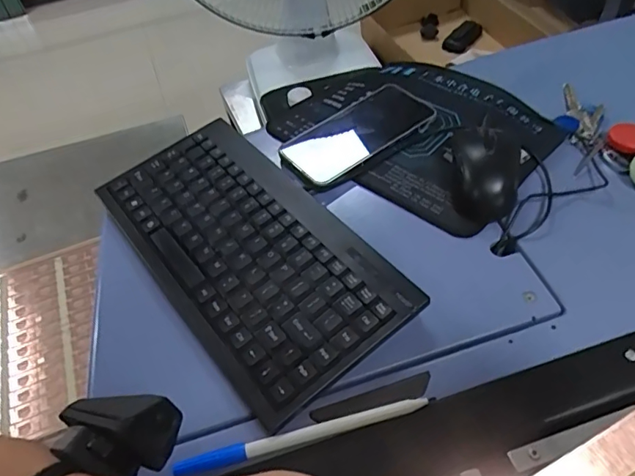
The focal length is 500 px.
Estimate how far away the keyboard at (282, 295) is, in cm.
42.4
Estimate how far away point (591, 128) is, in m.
0.529
